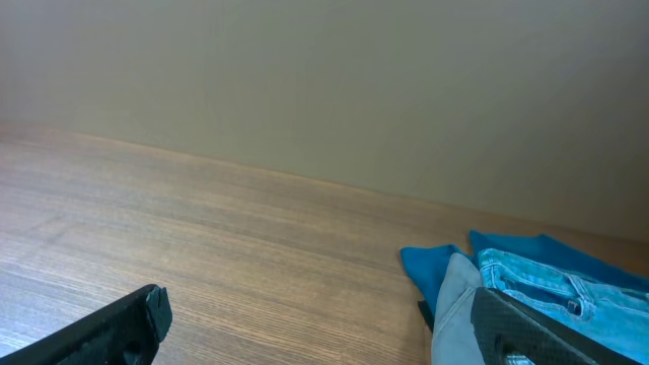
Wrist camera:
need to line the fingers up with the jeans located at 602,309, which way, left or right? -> right
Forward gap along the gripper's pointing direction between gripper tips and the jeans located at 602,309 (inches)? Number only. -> 7.3
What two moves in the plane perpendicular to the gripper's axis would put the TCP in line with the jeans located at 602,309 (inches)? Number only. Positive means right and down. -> 11.6, 7.6
